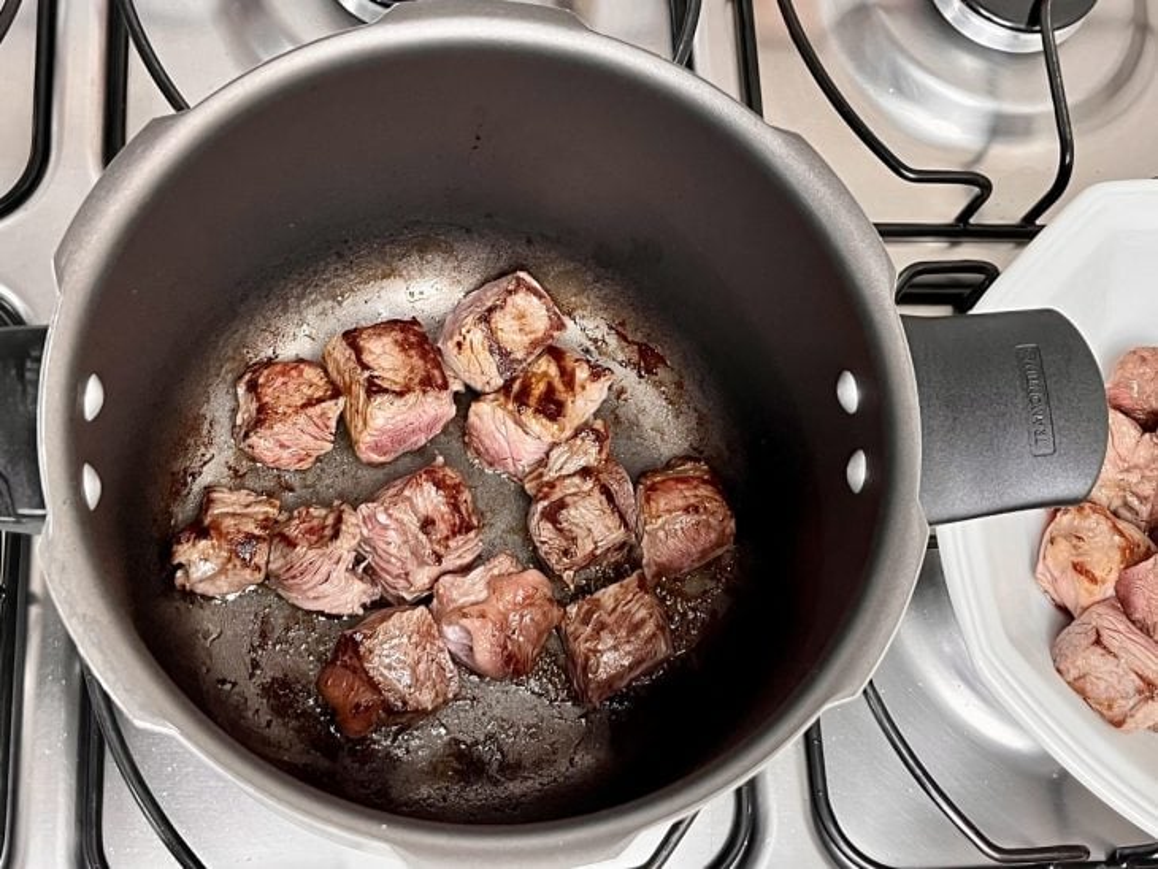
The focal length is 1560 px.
Operator: Any idea how far the black pot handle @ (1004, 413) is from the seared beef cube @ (419, 532)? Report lengths in m. No need to be exact.
Robot: About 0.17 metres.
Operator: Do you know how wide the seared beef cube @ (419, 532) is? Report lengths in m. No need to be exact.
Robot: 0.03 metres wide.
Operator: Determine the physical width of the black pot handle @ (1004, 413). Report lengths in m. No need to be exact.
Robot: Maybe 0.05 metres.
Operator: Determine the physical width of the raw meat cube @ (1087, 555). Report lengths in m. No need to be exact.
Robot: Somewhere near 0.03 metres.
Operator: The browned meat cube @ (535, 411) and the black pot handle @ (1004, 413): which is further from the camera?
Robot: Probably the browned meat cube.
Operator: What distance is the raw meat cube @ (1087, 555) from the camera at? Report lengths in m. No need to be exact.
Robot: Depth: 0.44 metres.
Operator: Judging from the image, how far is the raw meat cube @ (1087, 555) from the browned meat cube @ (535, 411)? Report lengths in m. No need to be exact.
Robot: Around 0.16 metres.
